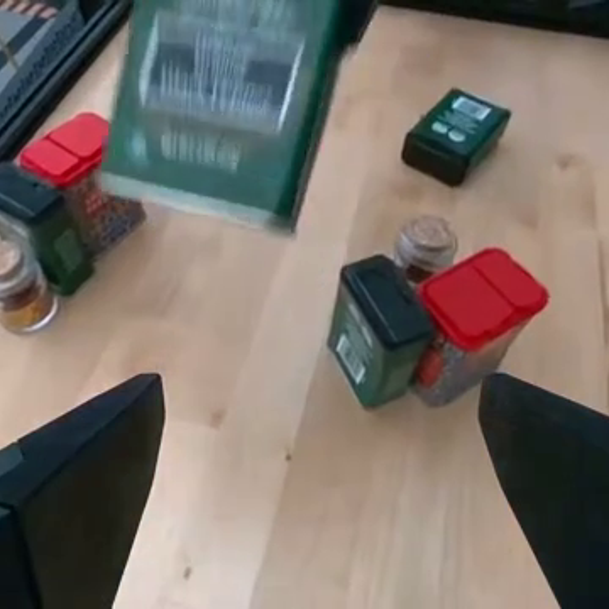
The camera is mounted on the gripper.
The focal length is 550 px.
sideways offset the small jar at pixel (10,285) vs gripper
A) 17.2 cm left
B) 17.2 cm right
A
After going 40 cm forward, am I still short of the small jar at pixel (10,285)?
A) Yes
B) No
B
